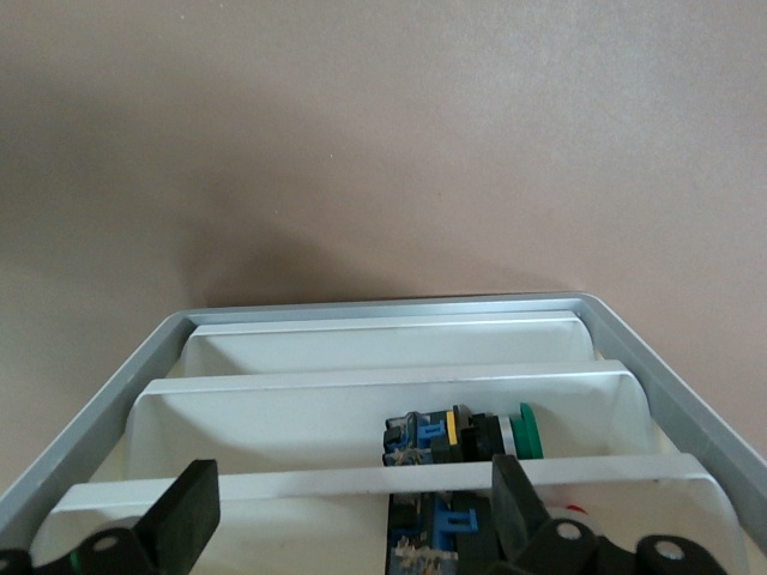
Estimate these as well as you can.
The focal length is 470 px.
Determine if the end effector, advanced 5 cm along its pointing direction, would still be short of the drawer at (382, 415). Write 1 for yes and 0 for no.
1
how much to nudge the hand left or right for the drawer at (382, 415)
Right: 0.8 cm
